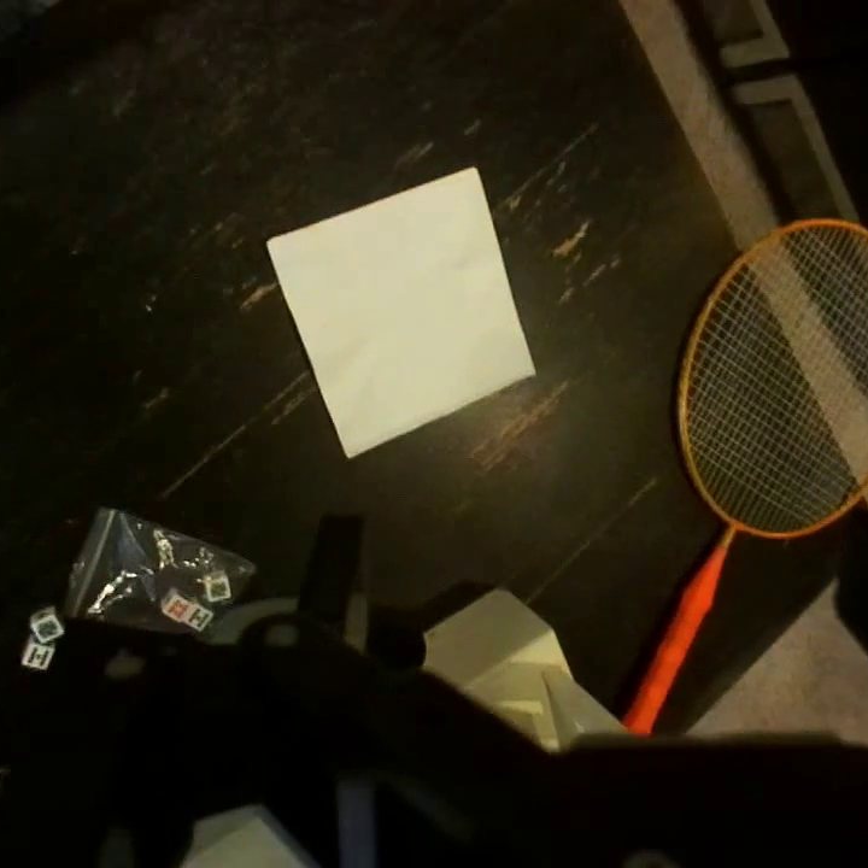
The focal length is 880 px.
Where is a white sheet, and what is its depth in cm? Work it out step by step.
Location: (403, 311)
Opposite edges: (370, 204), (445, 416)
Apparent size = sqrt((445 - 370)**2 + (416 - 204)**2) = 225 px
Physical size ~ 16.9 cm
Depth = focal length * physical size / apparent size = 880 * 16.9 / 225 = 66.1 cm
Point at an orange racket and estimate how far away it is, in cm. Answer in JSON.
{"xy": [790, 385], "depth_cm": 80.1}
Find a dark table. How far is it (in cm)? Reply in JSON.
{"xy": [62, 363], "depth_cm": 58.0}
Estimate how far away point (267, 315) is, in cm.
62.4
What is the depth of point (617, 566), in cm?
78.3
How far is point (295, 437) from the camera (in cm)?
64.7
